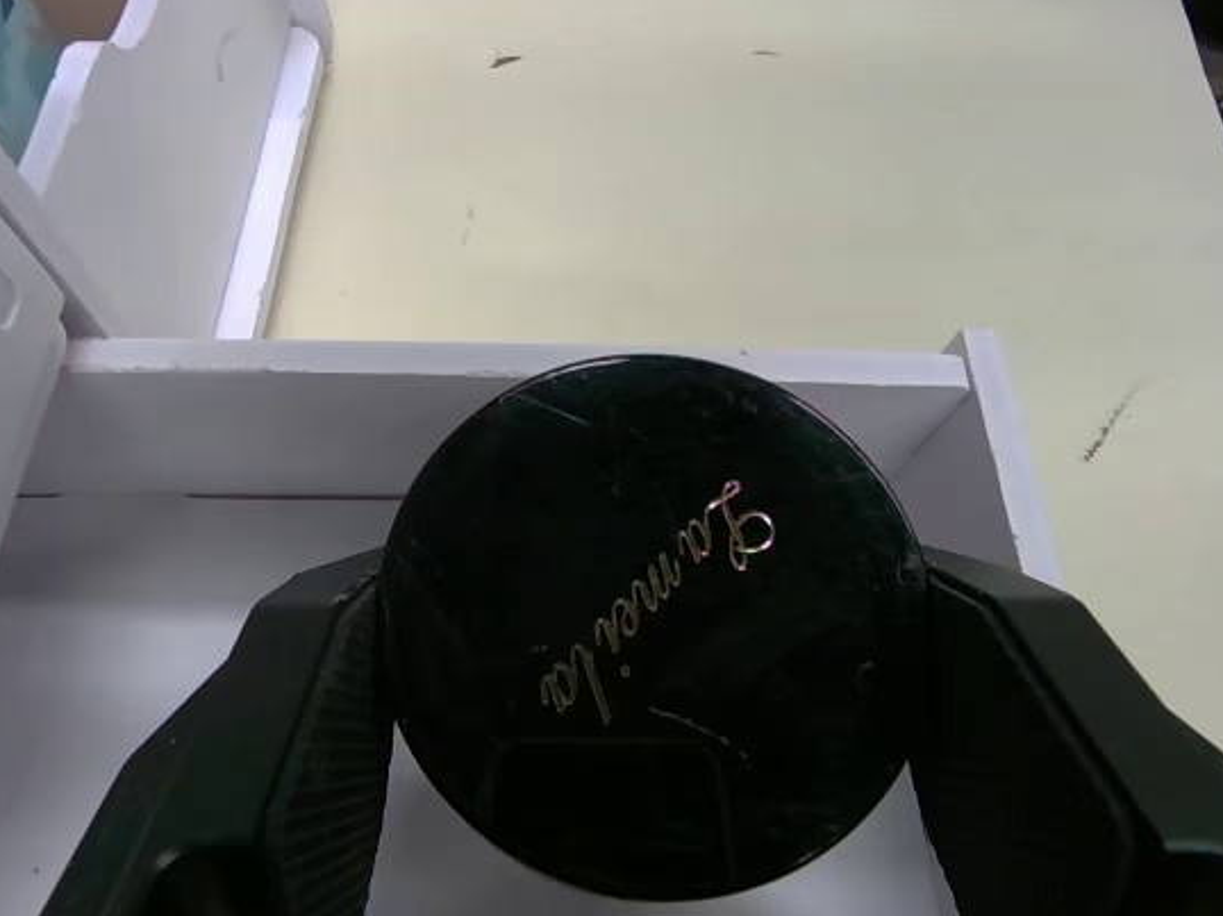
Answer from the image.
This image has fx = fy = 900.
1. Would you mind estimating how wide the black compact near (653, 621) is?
Approximately 4.8 centimetres
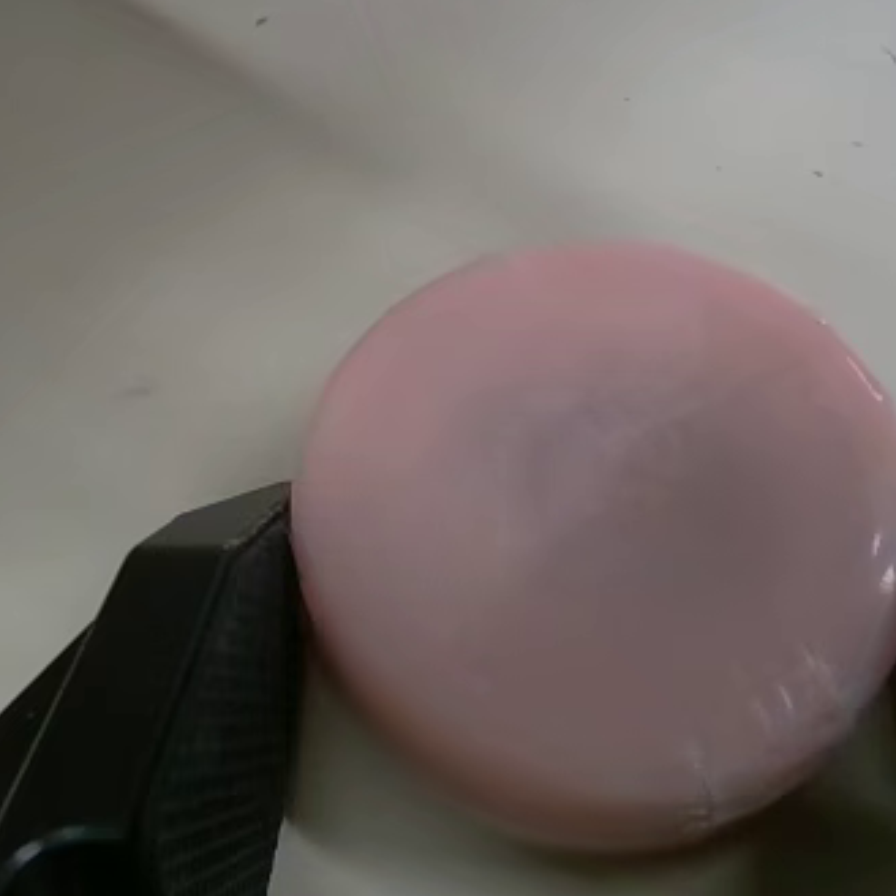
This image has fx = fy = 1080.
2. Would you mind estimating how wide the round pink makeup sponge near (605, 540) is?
Approximately 4.9 centimetres
